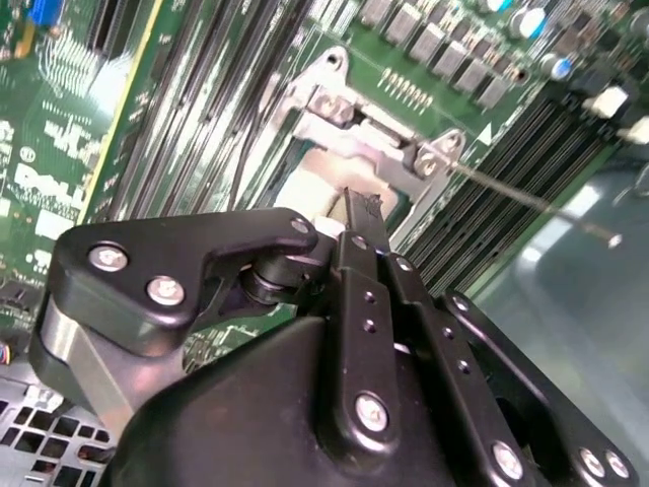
### I'd like the distance from the camera to the spot at (x=558, y=329).
(A) 2.7 in (B) 6.2 in (C) 4.1 in (D) 9.5 in
B

### I'd like the distance from the camera to the spot at (x=630, y=99).
(A) 11.7 in (B) 5.5 in (C) 1.2 in (D) 2.6 in
B

### I'd like the distance from the camera to the spot at (x=63, y=82).
(A) 5.4 in (B) 3.4 in (C) 8.6 in
A

